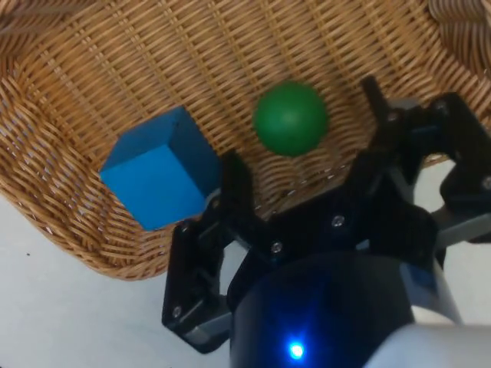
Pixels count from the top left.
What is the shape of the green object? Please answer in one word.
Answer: Sphere
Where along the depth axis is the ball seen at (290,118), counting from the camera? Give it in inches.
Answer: Looks like 10.4 inches.
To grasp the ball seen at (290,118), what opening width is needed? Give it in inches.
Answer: I'd estimate 1.7 inches.
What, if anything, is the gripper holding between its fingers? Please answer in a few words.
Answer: Nothing
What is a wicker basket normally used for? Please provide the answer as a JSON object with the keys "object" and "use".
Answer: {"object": "wicker basket", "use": "holding or carrying items"}
